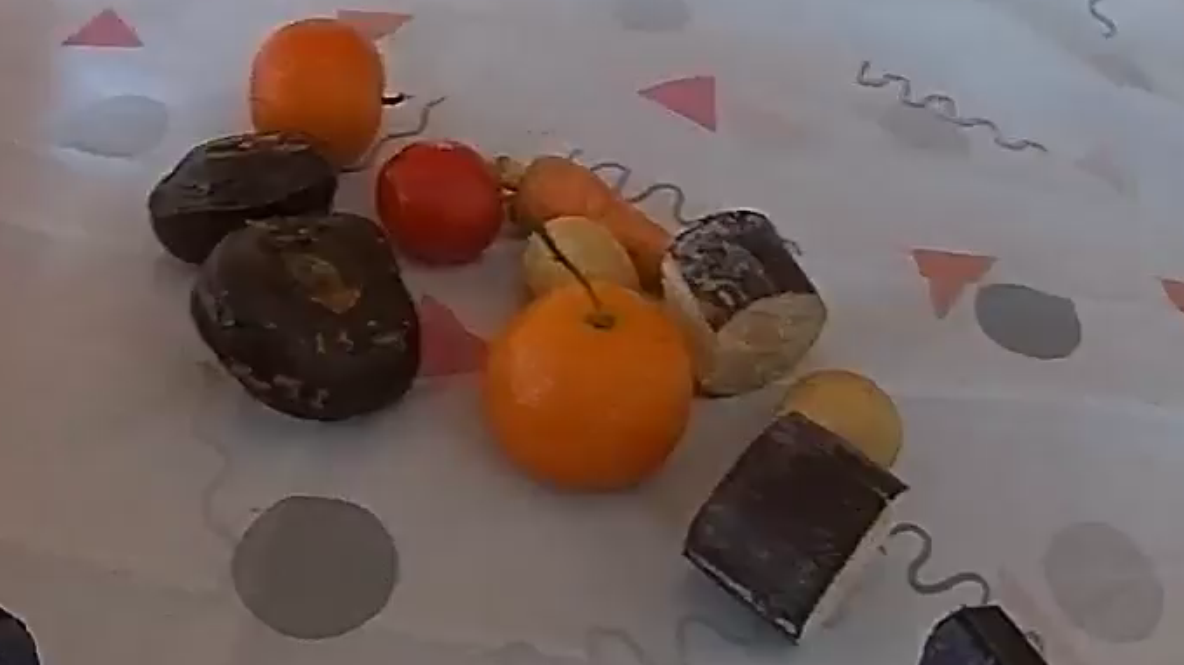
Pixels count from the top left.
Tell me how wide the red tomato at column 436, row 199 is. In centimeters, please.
3.0 centimetres
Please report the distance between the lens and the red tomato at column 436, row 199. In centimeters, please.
24.7 centimetres
